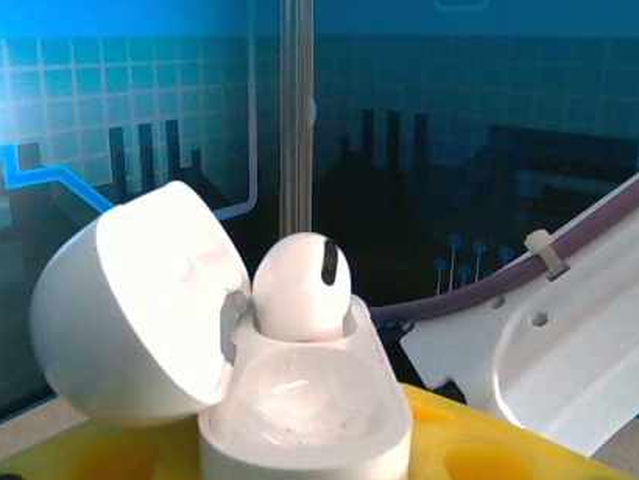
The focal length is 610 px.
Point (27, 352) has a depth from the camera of 69 cm.
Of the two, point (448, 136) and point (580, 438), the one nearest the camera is point (580, 438).
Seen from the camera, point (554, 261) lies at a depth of 21 cm.
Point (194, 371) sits 6 cm from the camera.
